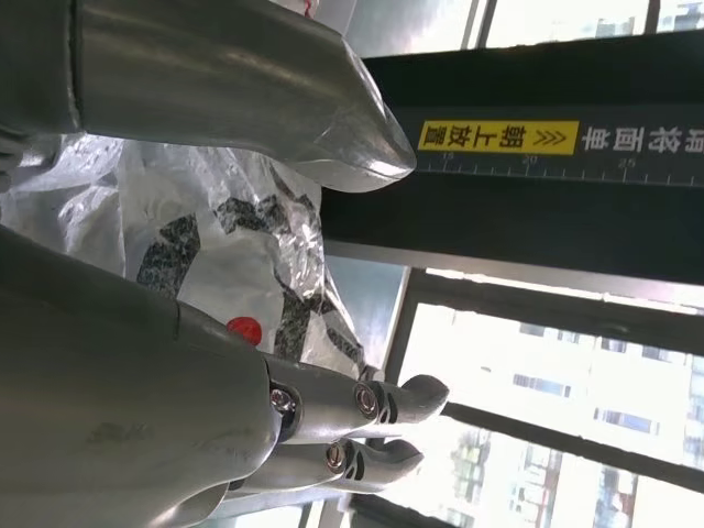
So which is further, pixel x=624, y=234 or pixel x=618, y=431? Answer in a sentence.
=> Pixel x=618, y=431 is farther.
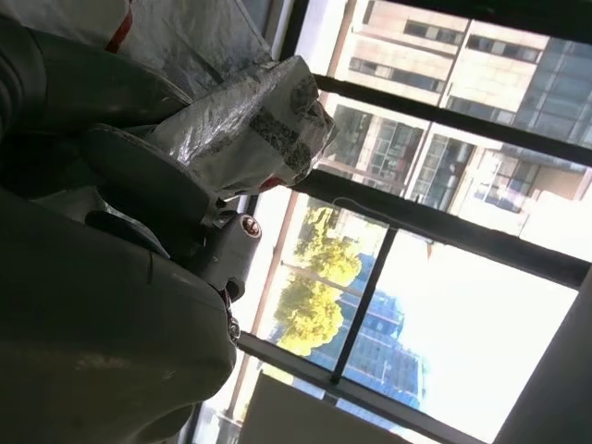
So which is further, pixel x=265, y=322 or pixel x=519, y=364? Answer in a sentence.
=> Pixel x=265, y=322 is farther.
